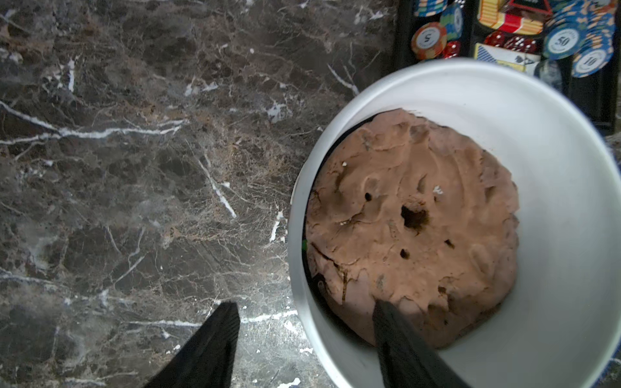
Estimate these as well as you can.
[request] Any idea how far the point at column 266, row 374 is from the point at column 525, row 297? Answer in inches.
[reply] About 11.1 in, straight-line.
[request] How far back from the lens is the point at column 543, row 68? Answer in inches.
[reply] The point at column 543, row 68 sits about 11.5 in away.
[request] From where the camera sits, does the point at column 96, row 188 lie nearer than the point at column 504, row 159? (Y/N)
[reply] N.
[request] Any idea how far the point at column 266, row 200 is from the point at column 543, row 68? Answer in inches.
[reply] About 16.1 in apart.
